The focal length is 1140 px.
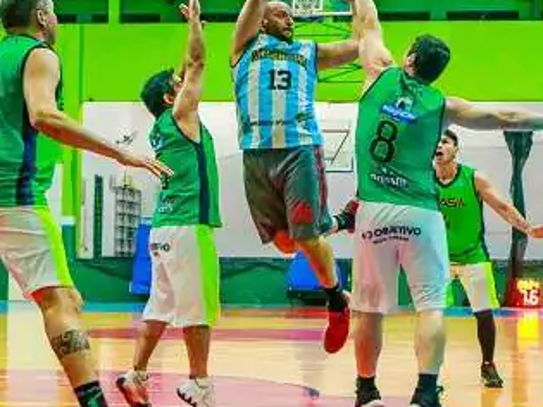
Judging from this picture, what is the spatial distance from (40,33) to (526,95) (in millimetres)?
18000

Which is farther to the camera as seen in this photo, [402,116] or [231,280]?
[231,280]

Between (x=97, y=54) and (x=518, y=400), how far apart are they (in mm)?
17214

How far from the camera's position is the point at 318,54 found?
22.7 ft

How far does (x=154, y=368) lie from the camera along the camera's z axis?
8.87 metres

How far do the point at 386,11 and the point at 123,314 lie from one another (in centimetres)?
1089

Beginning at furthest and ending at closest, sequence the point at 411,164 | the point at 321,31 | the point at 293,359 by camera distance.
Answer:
the point at 321,31 > the point at 293,359 > the point at 411,164

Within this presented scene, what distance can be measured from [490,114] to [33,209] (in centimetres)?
241

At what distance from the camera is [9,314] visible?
17324 millimetres

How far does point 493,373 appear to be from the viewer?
26.1 feet

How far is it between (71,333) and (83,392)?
9.7 inches

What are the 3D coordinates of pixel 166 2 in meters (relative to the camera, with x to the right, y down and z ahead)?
(-2.45, -4.67, 26.43)

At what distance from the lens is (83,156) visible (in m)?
22.1

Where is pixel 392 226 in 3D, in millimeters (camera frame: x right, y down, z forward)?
(620, 119, 5881)

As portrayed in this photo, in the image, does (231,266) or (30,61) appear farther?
(231,266)

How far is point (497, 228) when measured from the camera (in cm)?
2079

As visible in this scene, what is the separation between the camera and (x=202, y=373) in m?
6.05

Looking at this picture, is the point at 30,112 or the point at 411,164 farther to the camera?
the point at 411,164

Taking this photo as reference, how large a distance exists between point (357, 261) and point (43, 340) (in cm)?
667

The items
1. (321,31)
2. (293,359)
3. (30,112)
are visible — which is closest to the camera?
(30,112)

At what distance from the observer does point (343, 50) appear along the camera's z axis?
22.5 feet

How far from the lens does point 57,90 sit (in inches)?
196

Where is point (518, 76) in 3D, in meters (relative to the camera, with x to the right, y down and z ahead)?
(4.80, -2.47, 22.19)
